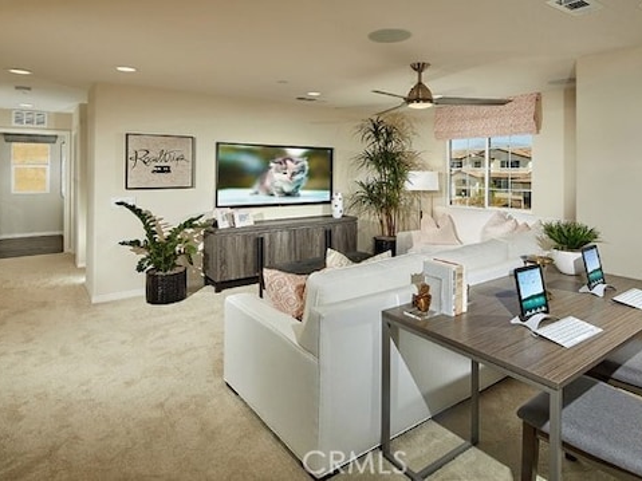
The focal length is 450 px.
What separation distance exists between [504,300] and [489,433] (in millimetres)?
747

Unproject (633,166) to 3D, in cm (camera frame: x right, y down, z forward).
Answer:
(229, -54, 320)

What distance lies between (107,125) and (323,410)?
4.15 metres

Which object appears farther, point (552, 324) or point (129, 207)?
point (129, 207)

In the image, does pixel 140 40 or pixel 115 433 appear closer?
pixel 115 433

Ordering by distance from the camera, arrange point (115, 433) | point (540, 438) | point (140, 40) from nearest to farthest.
point (540, 438) < point (115, 433) < point (140, 40)

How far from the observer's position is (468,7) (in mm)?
2502

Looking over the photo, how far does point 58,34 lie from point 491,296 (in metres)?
3.30

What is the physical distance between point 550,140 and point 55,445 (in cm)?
542

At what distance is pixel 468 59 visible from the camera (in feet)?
11.9

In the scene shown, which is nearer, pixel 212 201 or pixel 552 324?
pixel 552 324

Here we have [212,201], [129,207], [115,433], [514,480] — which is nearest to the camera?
[514,480]

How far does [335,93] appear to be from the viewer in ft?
17.1

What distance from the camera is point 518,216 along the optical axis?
18.3 feet

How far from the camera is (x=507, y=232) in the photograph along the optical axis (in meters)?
4.94

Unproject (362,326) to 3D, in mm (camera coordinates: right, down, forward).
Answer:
(195, 400, 2073)

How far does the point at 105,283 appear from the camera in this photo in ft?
16.4

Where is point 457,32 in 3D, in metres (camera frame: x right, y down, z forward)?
(0.91, -1.38, 2.94)

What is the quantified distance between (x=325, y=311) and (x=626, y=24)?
2.61 m

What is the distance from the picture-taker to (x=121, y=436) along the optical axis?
7.92 ft

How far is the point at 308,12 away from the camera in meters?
2.63

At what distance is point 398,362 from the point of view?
222 cm

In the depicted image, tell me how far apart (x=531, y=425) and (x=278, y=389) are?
1194 millimetres
